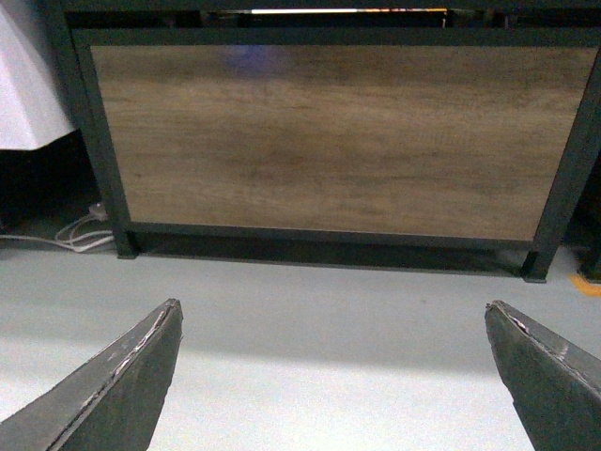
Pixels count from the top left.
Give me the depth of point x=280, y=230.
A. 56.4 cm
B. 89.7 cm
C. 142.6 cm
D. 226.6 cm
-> B
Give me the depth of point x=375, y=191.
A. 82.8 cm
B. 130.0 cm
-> A
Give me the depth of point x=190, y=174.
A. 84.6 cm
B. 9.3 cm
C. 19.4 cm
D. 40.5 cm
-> A
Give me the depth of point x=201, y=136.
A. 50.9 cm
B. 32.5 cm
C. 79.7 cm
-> C
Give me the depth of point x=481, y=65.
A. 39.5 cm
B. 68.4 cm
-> B
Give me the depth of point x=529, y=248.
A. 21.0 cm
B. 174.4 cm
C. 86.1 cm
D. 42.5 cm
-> C
